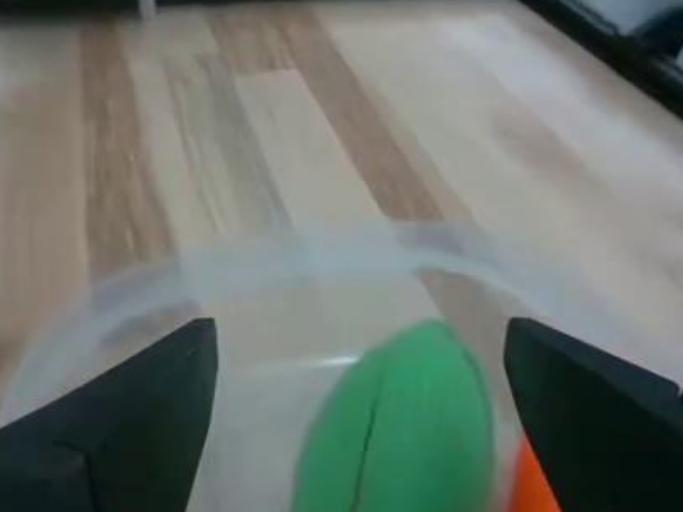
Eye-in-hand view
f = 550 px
<question>If you want to line up with the ribbed green vegetable @ (398, 453), is it a left or a right move?</question>
<answer>Right.</answer>
<question>Along the approach axis, how far is the ribbed green vegetable @ (398, 453) ahead of the jaws, in metres?</question>
<answer>0.010 meters.</answer>
<question>In the picture from the camera on the wrist, what's the up/down difference between the ribbed green vegetable @ (398, 453) and the gripper's direction line, in metres?</question>
<answer>Down 0.037 meters.</answer>
